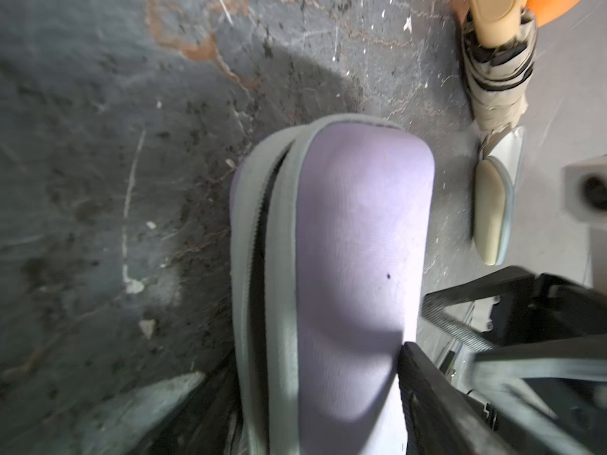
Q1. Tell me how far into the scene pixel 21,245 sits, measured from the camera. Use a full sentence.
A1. Pixel 21,245 sits 0.054 meters from the camera.

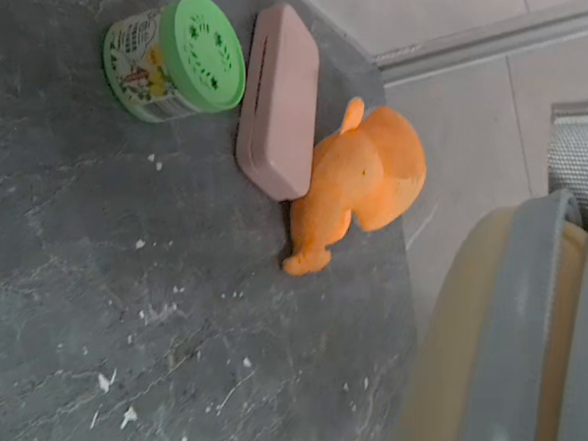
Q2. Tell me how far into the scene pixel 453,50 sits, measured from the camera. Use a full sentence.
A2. Pixel 453,50 sits 0.841 meters from the camera.

